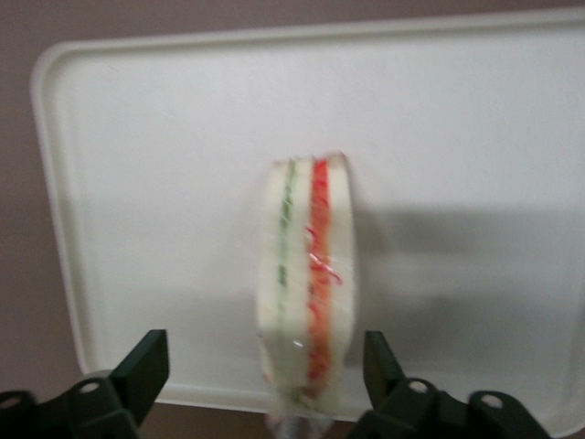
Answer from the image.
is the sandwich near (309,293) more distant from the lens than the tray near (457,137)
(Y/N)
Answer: N
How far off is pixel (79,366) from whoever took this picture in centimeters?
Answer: Maybe 30.0 cm.
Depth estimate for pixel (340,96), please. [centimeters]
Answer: Pixel (340,96) sits about 22.1 cm away.
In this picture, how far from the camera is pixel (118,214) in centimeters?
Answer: It's 26.1 cm away.
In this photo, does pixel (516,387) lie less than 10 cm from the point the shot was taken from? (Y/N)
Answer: N
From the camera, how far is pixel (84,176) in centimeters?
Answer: Somewhere near 25.9 cm.
